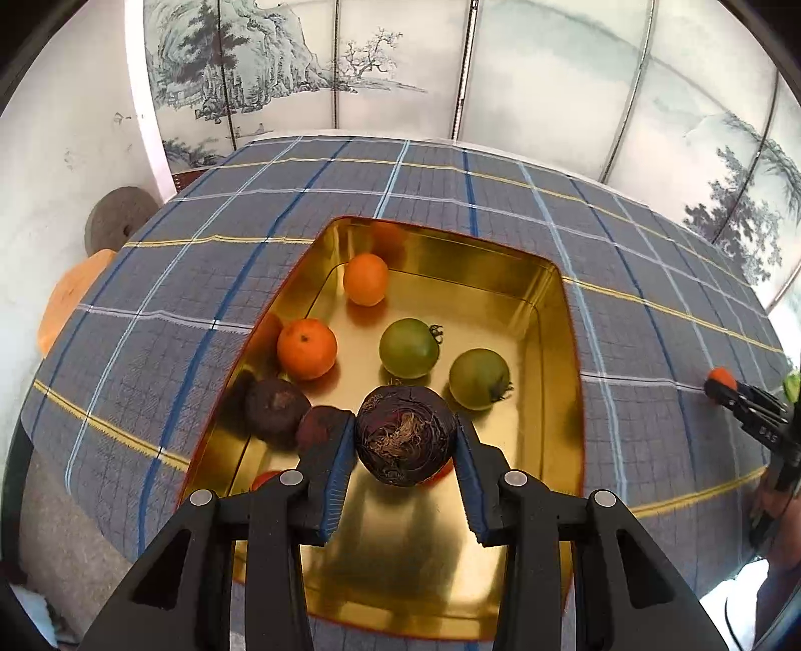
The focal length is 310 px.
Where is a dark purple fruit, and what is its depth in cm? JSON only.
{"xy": [404, 425], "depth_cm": 9.9}
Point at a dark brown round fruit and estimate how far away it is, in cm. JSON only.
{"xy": [276, 405], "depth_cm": 15.1}
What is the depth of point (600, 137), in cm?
62.3
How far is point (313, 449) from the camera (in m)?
0.09
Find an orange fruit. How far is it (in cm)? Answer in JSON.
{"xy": [365, 279], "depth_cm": 20.8}
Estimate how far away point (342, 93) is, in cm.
82.0
